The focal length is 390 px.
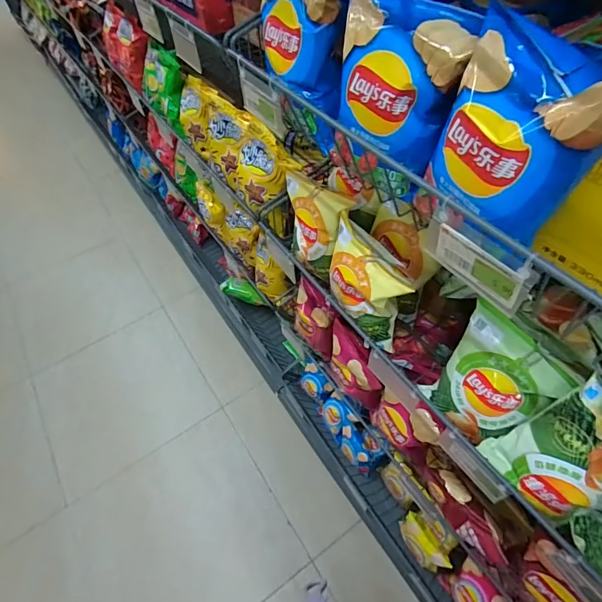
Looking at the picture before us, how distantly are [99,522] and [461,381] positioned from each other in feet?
4.193

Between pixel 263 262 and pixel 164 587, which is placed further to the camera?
pixel 164 587

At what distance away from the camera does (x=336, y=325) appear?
83.2 centimetres

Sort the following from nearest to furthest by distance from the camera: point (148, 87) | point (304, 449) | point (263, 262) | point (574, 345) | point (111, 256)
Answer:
point (574, 345), point (263, 262), point (148, 87), point (304, 449), point (111, 256)

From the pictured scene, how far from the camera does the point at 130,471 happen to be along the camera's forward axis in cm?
134.8

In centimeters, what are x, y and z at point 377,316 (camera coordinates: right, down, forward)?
(12.2, 2.4, 62.4)

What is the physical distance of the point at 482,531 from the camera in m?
0.615

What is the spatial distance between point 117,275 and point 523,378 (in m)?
1.948

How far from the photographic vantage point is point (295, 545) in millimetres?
1166

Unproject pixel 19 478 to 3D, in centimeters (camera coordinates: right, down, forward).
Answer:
(-95.5, 60.1, 133.0)

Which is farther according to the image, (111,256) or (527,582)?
(111,256)

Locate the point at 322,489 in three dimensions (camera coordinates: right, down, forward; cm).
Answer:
(6.6, 58.8, 122.2)

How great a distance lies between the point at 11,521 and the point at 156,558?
1.606 ft

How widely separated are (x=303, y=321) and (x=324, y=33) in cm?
58.7

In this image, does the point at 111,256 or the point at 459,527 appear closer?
the point at 459,527

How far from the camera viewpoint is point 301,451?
1.288 meters

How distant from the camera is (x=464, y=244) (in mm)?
325

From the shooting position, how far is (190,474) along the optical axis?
132.9 cm

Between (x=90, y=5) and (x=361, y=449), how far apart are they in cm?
160.4

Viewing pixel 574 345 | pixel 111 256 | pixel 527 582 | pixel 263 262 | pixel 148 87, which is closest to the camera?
pixel 574 345

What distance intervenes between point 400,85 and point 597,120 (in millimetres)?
169

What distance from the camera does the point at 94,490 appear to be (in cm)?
130.5

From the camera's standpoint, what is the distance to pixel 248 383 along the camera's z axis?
4.710 feet
